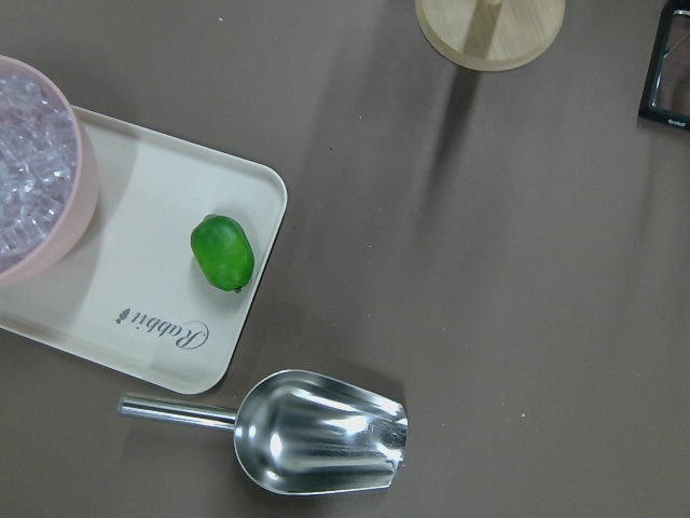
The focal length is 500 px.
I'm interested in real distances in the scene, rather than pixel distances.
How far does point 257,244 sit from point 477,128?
0.24 m

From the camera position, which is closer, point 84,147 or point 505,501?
point 84,147

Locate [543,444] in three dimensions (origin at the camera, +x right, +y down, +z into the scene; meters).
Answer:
(0.173, 0.163, 0.436)

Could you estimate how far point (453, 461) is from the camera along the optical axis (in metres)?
0.44

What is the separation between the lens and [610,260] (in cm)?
46.4

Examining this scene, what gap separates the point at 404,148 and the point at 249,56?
0.613ft

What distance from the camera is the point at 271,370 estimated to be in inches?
17.92

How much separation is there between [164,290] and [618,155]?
45.3 cm

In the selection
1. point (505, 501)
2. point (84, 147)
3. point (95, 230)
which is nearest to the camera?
point (84, 147)

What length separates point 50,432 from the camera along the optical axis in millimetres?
449

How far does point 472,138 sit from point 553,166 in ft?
0.27

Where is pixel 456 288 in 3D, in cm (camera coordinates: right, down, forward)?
(10.2, 2.9, 46.3)

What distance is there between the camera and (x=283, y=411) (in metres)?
0.42

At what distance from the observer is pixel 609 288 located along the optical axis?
18.08 inches

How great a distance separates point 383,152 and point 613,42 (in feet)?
0.86

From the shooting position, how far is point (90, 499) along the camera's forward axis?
1.437 feet

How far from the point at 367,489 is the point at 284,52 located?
16.83 inches

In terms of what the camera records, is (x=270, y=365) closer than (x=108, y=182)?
Yes

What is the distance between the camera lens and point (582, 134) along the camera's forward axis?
0.49 m

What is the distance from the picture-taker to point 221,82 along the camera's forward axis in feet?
1.67

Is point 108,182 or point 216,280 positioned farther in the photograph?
point 108,182

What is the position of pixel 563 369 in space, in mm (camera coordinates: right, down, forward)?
(195, 101, 447)

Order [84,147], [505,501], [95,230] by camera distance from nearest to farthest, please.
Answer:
[84,147] → [505,501] → [95,230]
